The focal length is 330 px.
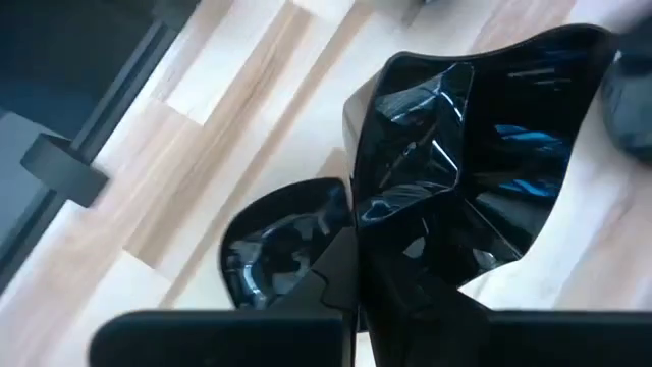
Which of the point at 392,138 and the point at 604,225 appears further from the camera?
the point at 604,225

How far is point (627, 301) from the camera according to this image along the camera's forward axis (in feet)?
0.674

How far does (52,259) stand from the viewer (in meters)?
0.224

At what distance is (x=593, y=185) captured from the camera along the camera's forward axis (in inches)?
8.39

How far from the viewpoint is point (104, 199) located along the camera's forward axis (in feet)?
0.744

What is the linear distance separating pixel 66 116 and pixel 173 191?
0.099 metres

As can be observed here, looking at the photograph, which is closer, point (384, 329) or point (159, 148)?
point (384, 329)

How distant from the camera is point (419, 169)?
0.096 metres

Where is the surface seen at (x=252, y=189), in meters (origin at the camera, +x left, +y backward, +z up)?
(0.051, -0.223, -0.004)

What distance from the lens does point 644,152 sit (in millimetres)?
209

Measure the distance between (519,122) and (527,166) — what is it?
0.044 feet

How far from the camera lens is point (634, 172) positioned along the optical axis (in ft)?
0.699

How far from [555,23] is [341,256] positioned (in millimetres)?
247

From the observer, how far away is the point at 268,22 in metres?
0.234

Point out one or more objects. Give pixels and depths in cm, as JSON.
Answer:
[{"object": "tilted plate", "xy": [479, 174], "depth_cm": 9.7}]

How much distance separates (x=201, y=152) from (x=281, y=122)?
6.0cm

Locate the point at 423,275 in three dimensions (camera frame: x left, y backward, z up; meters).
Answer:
(-0.021, -0.071, -0.020)

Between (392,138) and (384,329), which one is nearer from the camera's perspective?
(384,329)
